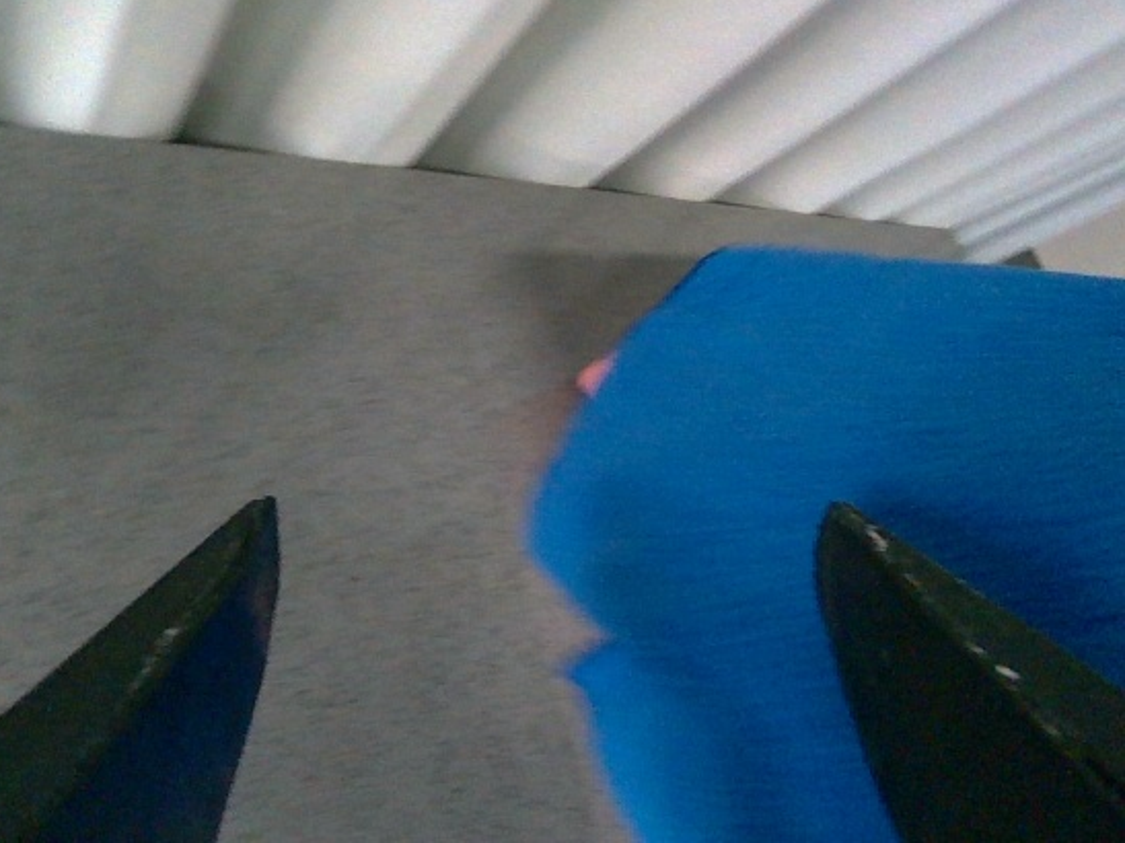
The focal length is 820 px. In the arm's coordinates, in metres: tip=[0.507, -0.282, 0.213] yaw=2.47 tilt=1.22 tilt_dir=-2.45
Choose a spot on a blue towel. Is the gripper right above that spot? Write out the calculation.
Blue towel: at (963, 473)
Going straight down, the gripper lands at: (87, 818)
Offset right in the image ≈ 0.053 m
Offset up in the image ≈ 0.012 m
Image right, in the arm's axes = (cos(yaw), sin(yaw)) = (cos(2.47), sin(2.47)) = (-0.783, 0.622)
Image up, in the arm's axes = (-sin(yaw), cos(yaw)) = (-0.622, -0.783)
Move = offset right × image right + offset up × image up = 0.053 × (-0.783, 0.622) + 0.012 × (-0.622, -0.783) = (-0.049, 0.024) m
Goal = tip + move = (0.507, -0.282) + (-0.049, 0.024) = (0.458, -0.258) m
Length of the move = √((-0.049)² + 0.024²) = 0.055 m
Lined up (within 0.02 m)? 0.055 ≥ 0.02, so no
